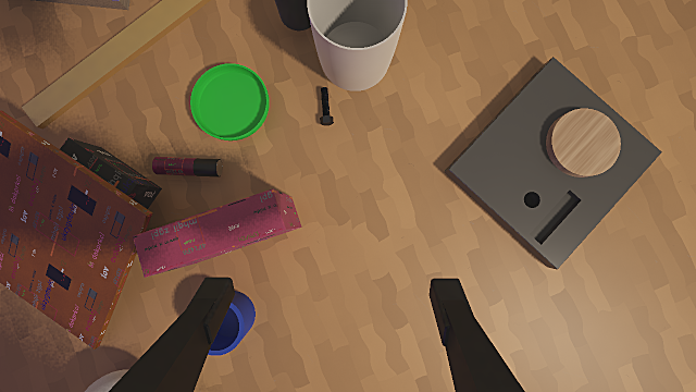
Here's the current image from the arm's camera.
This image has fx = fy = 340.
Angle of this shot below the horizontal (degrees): 86
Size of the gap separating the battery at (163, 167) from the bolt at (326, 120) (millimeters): 84
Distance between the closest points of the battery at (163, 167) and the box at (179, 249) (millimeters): 33
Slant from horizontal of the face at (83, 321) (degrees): 23
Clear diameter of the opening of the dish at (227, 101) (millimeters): 59
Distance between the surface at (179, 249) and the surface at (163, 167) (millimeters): 92
